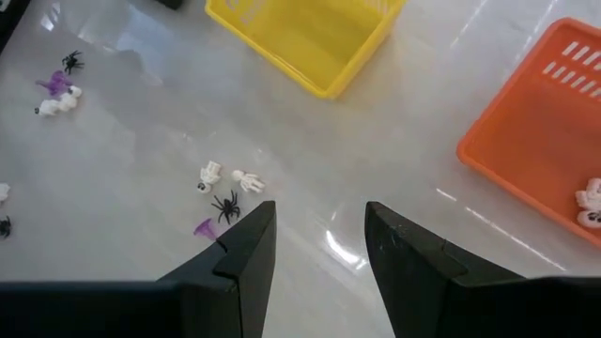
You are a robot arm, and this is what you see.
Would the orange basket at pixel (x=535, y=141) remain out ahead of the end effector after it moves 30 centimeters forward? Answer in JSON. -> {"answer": false}
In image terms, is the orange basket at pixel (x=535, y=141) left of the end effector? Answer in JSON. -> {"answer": false}
